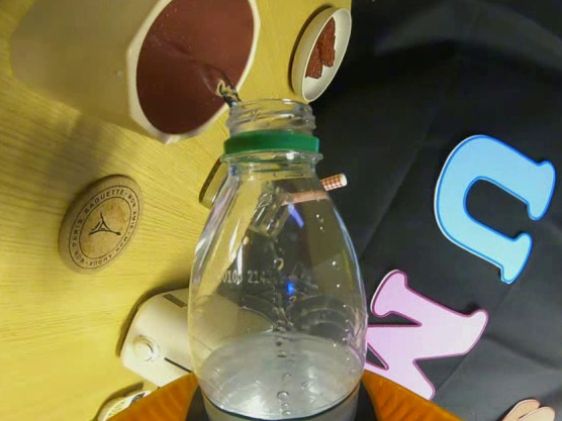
What distance separates the coaster located at 100,223 from the camera?
[1] 15.9 centimetres
[2] 23.8 centimetres
Answer:
2
What distance separates the spot at 337,130 from the camera?
[1] 148.9 centimetres
[2] 69.5 centimetres
[3] 101.7 centimetres
Answer:
2
What distance separates the spot at 232,43 from the camera?
[1] 19.2 centimetres
[2] 13.0 centimetres
[3] 28.2 centimetres
[4] 8.9 centimetres
Answer:
2
What distance separates the spot at 156,259 from the camera?
[1] 36.1 centimetres
[2] 71.8 centimetres
Answer:
1
